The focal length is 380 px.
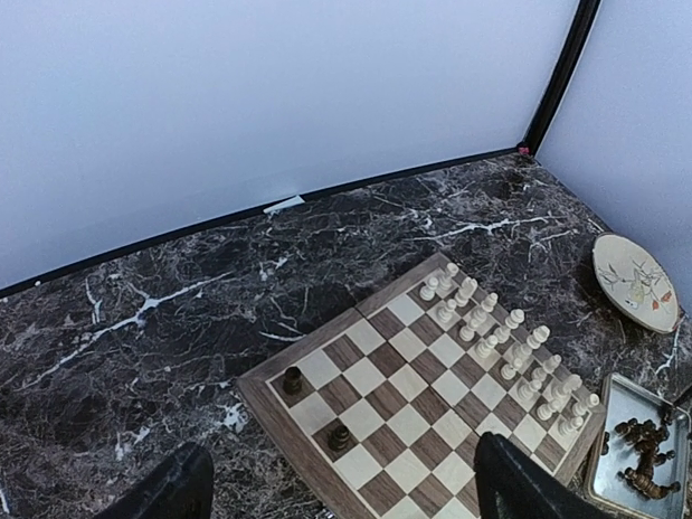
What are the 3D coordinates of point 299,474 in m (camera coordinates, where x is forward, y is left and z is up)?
(0.295, 0.040, -0.186)

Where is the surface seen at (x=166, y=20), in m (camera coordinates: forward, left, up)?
(0.291, 0.171, 0.230)

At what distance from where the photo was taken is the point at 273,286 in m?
0.43

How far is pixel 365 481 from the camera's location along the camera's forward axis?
0.28m

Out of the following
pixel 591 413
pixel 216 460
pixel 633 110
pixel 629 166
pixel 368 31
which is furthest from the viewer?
pixel 629 166

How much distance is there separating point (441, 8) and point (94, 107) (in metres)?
0.45

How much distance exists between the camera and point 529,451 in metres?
0.31

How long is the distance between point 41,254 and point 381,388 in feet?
1.44

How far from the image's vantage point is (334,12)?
37.6 cm

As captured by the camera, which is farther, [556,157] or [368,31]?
[556,157]

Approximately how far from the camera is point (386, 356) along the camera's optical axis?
1.190 ft

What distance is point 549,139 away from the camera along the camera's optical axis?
2.493 feet

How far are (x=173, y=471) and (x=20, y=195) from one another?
0.42 m

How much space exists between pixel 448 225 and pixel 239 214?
0.30 m

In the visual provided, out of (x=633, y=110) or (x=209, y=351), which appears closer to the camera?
(x=209, y=351)

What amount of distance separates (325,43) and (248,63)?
0.10 m

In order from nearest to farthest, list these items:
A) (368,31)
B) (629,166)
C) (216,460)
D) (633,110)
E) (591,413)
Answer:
(216,460) → (591,413) → (368,31) → (633,110) → (629,166)

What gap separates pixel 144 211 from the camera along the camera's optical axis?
436 millimetres

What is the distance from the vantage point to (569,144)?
0.72 metres

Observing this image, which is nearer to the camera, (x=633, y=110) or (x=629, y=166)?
(x=633, y=110)

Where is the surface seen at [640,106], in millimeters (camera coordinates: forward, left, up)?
(541, -561, 288)

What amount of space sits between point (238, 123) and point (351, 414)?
1.119 ft

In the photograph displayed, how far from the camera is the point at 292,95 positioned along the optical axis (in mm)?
434
